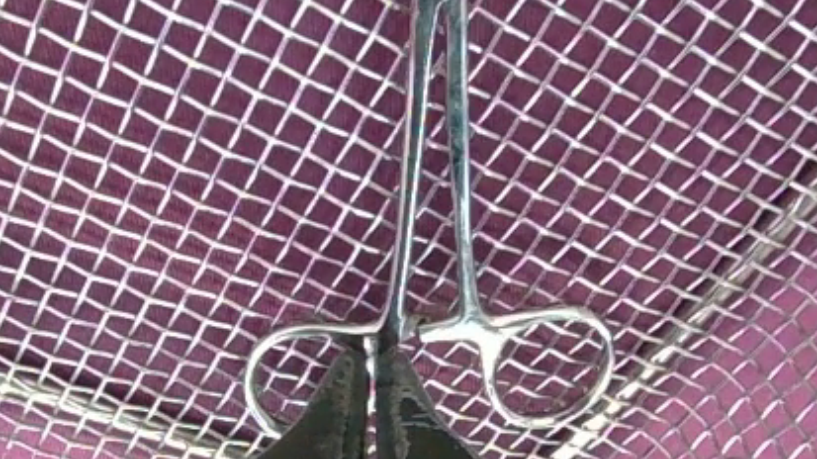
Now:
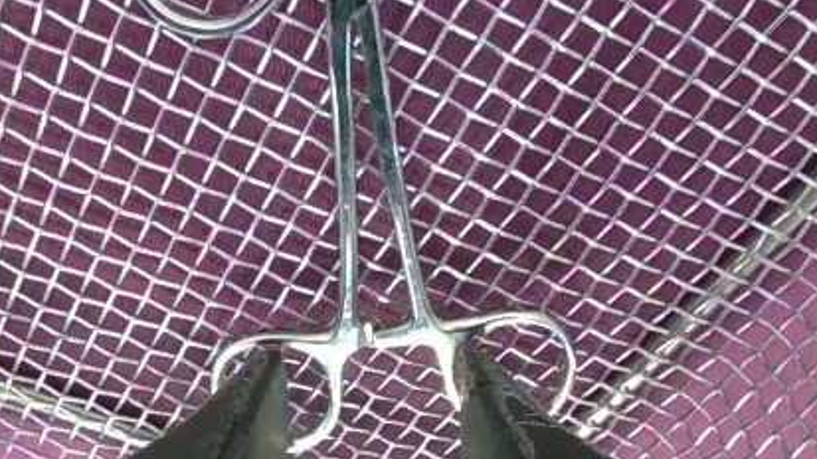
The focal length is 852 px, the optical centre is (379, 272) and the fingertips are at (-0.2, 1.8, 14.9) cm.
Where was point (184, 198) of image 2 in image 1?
[209, 165]
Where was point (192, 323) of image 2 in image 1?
[212, 301]
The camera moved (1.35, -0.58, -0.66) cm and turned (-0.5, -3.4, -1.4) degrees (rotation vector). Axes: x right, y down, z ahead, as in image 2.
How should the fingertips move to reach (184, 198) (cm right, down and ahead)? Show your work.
Match in image 1: (209, 165)
Lens distortion: small
With the camera's turn undone = (209, 165) rotated by (0.5, 3.4, 1.4) degrees = (264, 155)
Disparity in x = 264 - 184 = 80 px
Pixels from centre = 264 - 379 = -115 px
Depth = (focal length * move right - pixels from centre * move ahead) / disparity = (852 * 1.35 - (-115) * (-0.66)) / 80 = (1150.2 - 75.9) / 80 = 1074.3 / 80 = 13.4 cm
Right of the camera = (x - centre x) * depth / focal length = (184 - 379) * 13.4 / 852 = -3.1 cm
Down from the camera = (y - centre y) * depth / focal length = (198 - 272) * 13.4 / 852 = -1.2 cm
Offset = (right, down, depth) - fingertips = (-3.1, -1.2, 13.4) - (-0.2, 1.8, 14.9) = (-2.9, -3.0, -1.5) cm
Between the fingers? no
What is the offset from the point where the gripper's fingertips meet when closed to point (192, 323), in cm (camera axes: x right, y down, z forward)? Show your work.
Match in image 1: (212, 301)
Lens distortion: small
With the camera's turn undone = (212, 301) rotated by (0.5, 3.4, 1.4) degrees = (263, 290)
Disparity in x = 263 - 192 = 71 px
Pixels from centre = 263 - 379 = -116 px
Depth = (focal length * move right - pixels from centre * move ahead) / disparity = (852 * 1.35 - (-116) * (-0.66)) / 71 = (1150.2 - 76.56) / 71 = 1073.64 / 71 = 15.1 cm
Right of the camera = (x - centre x) * depth / focal length = (192 - 379) * 15.1 / 852 = -3.3 cm
Down from the camera = (y - centre y) * depth / focal length = (323 - 272) * 15.1 / 852 = 0.9 cm
Offset = (right, down, depth) - fingertips = (-3.3, 0.9, 15.1) - (-0.2, 1.8, 14.9) = (-3.1, -0.9, 0.2) cm
Between the fingers? maybe
